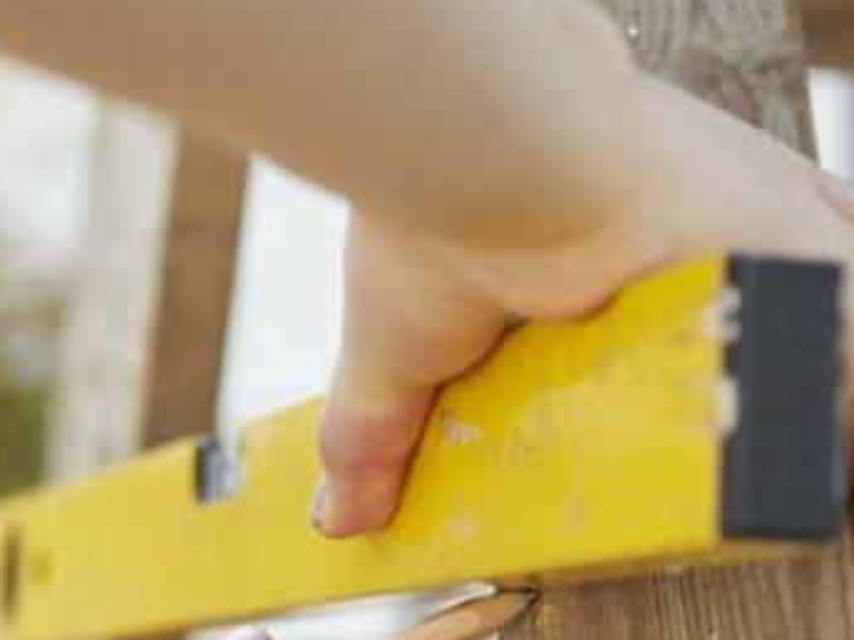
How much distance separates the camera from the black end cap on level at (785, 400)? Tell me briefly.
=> 0.644 meters.
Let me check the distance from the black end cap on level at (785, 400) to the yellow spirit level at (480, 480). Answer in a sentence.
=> The distance is about 0.104 meters.
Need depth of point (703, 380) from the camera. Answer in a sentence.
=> I'd say 0.647 meters.
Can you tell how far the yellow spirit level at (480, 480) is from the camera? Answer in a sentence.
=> It's roughly 0.735 meters from the lens.
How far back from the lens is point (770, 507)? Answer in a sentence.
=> It's roughly 0.640 meters from the lens.
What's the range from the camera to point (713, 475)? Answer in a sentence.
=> The depth is 0.642 meters.
